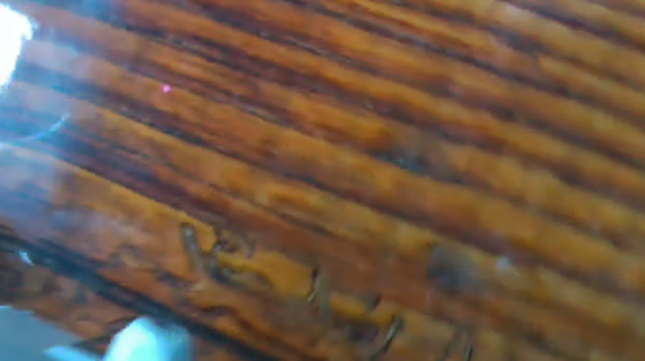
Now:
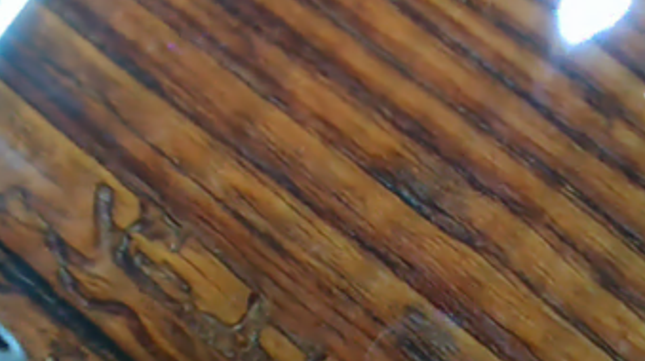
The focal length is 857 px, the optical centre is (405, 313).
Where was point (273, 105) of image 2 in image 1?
[285, 127]
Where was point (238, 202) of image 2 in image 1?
[283, 206]
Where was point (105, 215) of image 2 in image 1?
[193, 246]
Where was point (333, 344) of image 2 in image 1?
[383, 289]
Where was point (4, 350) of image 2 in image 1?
[177, 337]
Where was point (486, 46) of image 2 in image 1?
[426, 32]
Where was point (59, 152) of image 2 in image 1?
[147, 210]
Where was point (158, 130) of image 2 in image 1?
[211, 172]
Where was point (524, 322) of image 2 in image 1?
[517, 229]
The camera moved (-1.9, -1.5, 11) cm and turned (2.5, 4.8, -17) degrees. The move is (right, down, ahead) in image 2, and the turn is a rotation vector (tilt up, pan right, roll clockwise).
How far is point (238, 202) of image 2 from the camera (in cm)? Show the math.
Same point in image 1: (283, 206)
Lens distortion: small
With the camera's turn undone = (283, 206) rotated by (-2.5, -4.8, 17) degrees = (242, 200)
Disparity in x = 242 − 238 = 4 px, too small to triangulate
Depth by eye ≈ 35.6 cm
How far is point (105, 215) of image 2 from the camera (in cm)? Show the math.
Same point in image 1: (193, 246)
Lens distortion: small
With the camera's turn undone = (193, 246) rotated by (-2.5, -4.8, 17) degrees = (141, 211)
Disparity in x = 141 − 105 = 36 px
Pixels from centre = 141 − 405 = -264 px
Depth = (focal length × move right − pixels from centre × move ahead) / disparity = (857 × (-1.9) − (-264) × 11) / 36 = (-1628.3 − (-2904)) / 36 = 1275.7 / 36 = 35.4 cm
